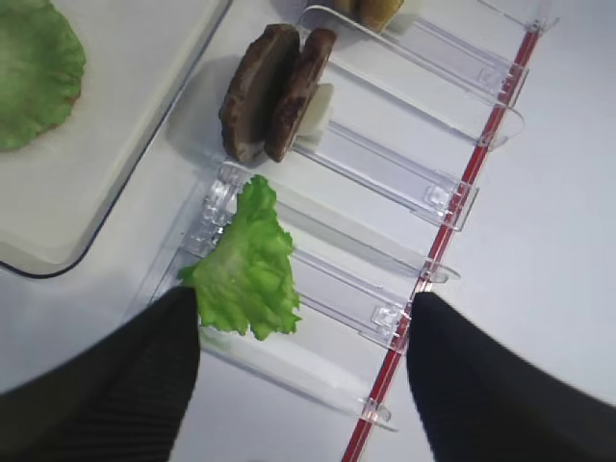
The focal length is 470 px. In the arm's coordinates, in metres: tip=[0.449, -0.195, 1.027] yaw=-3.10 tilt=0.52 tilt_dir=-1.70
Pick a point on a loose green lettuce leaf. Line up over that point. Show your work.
Loose green lettuce leaf: pixel (245, 269)
Going straight down, the gripper lands at: (283, 295)
Error right in the image ≈ -0.020 m
Error up in the image ≈ 0.015 m
Image right, in the arm's axes = (cos(yaw), sin(yaw)) = (cos(-3.10), sin(-3.10)) = (-0.999, -0.042)
Image up, in the arm's axes = (-sin(yaw), cos(yaw)) = (0.042, -0.999)
Move = error right · image right + error up · image up = -0.020 · (-0.999, -0.042) + 0.015 · (0.042, -0.999) = (0.021, -0.014) m
Target = tip + move = (0.449, -0.195) + (0.021, -0.014) = (0.470, -0.209) m
Distance to move = √(0.021² + (-0.014)²) = 0.025 m
Lined up to begin with (within 0.02 m)? 0.025 ≥ 0.02, so no
